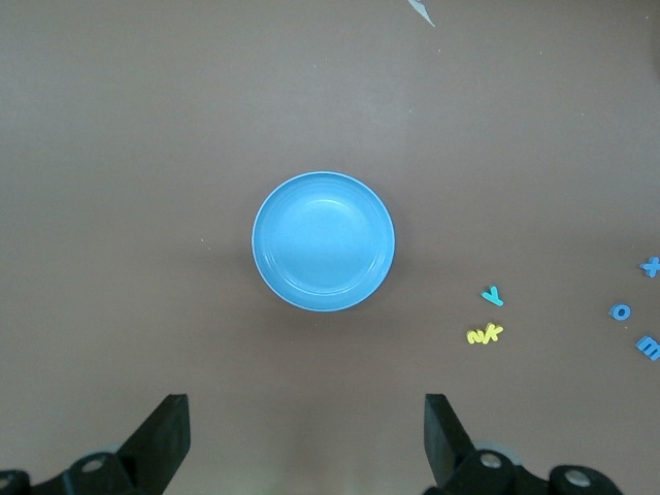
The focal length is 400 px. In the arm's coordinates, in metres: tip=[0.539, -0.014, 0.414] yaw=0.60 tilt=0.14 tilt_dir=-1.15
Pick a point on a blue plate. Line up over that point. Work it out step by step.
Blue plate: pixel (324, 229)
Spot straight below the gripper: (333, 229)
Error right in the picture ≈ -0.012 m
Error up in the picture ≈ 0.000 m
Picture right, in the arm's axes = (cos(yaw), sin(yaw)) = (cos(0.60), sin(0.60)) = (0.825, 0.565)
Picture up, in the arm's axes = (-sin(yaw), cos(yaw)) = (-0.565, 0.825)
Move = error right × picture right + error up × picture up = -0.012 × (0.825, 0.565) + 0.000 × (-0.565, 0.825) = (-0.010, -0.007) m
New position = tip + move = (0.539, -0.014) + (-0.010, -0.007) = (0.529, -0.021) m
Length of the move = √((-0.010)² + (-0.007)²) = 0.012 m
Lined up before moving (within 0.02 m)? 0.012 < 0.02, so yes
